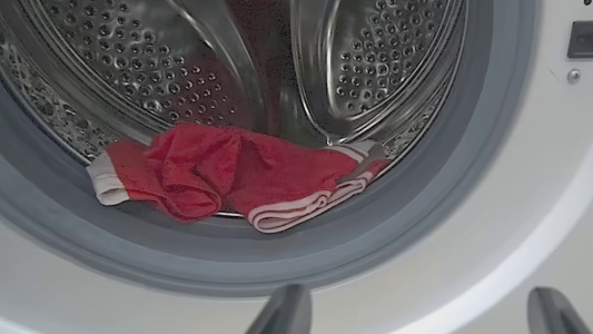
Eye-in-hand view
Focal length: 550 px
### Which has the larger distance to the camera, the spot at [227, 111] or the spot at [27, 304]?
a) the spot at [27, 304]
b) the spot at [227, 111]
b

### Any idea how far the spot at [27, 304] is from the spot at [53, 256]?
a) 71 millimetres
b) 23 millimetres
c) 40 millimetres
c

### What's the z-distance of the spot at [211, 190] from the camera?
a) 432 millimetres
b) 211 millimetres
a

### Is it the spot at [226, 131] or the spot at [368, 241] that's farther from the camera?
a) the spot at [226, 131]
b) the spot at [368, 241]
a

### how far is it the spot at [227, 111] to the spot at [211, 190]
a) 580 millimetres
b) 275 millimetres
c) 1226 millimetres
b

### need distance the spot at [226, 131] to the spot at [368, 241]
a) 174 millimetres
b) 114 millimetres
a

